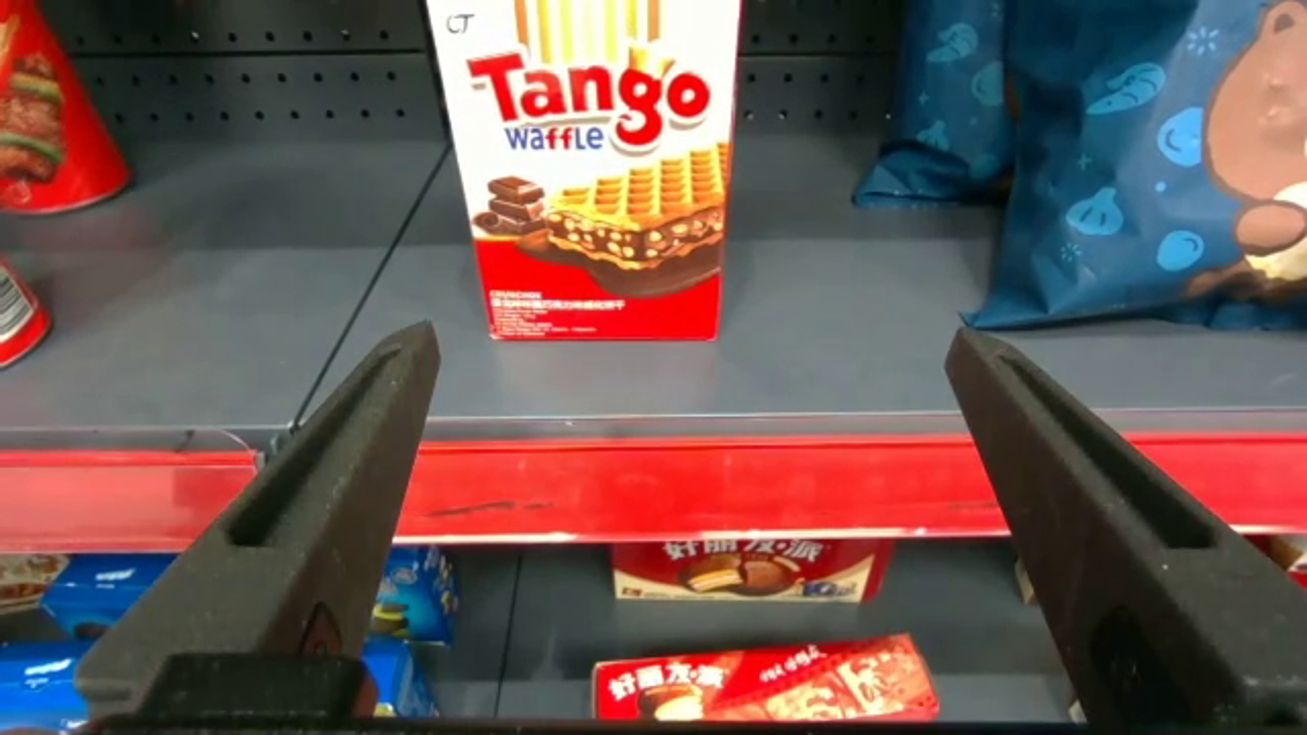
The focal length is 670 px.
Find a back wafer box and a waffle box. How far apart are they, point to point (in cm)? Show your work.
Back wafer box: pixel (860, 680), depth ≈ 49.7 cm
Waffle box: pixel (587, 80), depth ≈ 23.7 cm
Gap in the image plane ≈ 38.3 cm
Depth gap = 49.7 - 23.7 = 26.0 cm
Total distance = √(gap in the image plane² + depth gap²) = √(38.3² + 26.0²) = 46.3 cm
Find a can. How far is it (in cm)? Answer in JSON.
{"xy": [66, 170], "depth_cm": 39.5}
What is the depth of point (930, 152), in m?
0.392
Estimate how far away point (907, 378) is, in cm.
28.1
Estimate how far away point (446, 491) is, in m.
0.261
